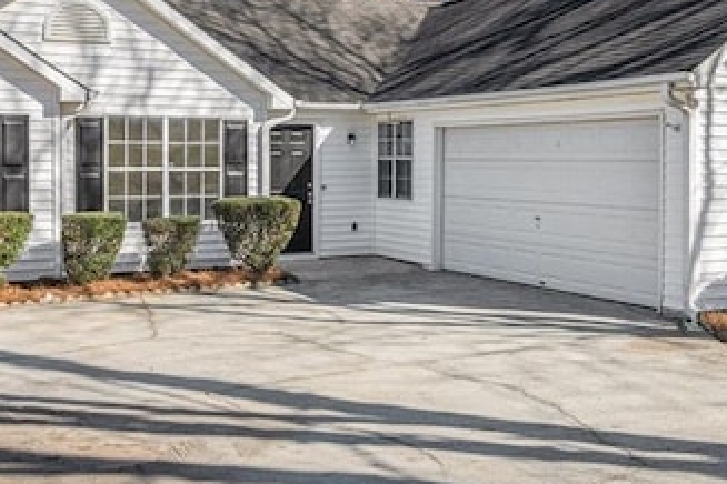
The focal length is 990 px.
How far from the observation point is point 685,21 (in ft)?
35.5

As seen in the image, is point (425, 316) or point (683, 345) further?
point (425, 316)

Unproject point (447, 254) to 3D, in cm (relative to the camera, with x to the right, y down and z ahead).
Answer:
(124, 18, 1441)

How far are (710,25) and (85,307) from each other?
25.5 ft

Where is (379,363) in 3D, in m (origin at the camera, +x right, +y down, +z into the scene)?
(0.14, 1.03, 8.52)

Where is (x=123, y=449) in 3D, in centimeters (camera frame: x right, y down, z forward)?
(-145, 126, 628)

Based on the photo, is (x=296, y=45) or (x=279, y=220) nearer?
(x=279, y=220)

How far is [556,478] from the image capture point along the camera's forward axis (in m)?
5.55

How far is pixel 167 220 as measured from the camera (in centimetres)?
1348

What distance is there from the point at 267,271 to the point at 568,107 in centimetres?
483

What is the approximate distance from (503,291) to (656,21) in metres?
3.82

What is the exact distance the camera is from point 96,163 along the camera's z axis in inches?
537

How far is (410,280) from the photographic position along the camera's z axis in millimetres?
13496

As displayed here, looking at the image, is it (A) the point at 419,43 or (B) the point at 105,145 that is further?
(A) the point at 419,43

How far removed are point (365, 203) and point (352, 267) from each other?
161cm

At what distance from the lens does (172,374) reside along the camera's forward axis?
8.29 m

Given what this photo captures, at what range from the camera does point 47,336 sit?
397 inches

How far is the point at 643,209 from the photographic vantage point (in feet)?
34.7

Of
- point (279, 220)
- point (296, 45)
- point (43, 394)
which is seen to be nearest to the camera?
point (43, 394)

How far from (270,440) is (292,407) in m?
0.79

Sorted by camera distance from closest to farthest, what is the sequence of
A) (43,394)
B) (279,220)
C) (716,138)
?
(43,394)
(716,138)
(279,220)

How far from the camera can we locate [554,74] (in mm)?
11671

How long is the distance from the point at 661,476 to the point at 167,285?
8.68m
